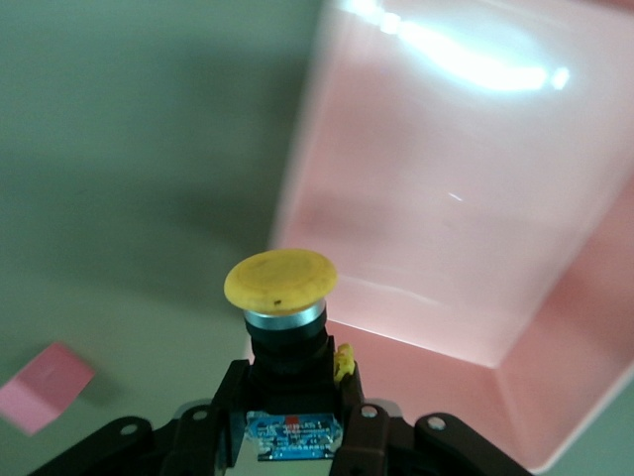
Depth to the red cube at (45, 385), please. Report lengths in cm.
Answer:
40.3
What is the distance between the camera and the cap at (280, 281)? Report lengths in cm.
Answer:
13.0
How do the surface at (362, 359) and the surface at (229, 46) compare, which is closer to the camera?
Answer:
surface at (229, 46)
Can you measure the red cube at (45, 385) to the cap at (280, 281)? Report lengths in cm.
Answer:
41.4
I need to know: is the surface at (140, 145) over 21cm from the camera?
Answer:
yes
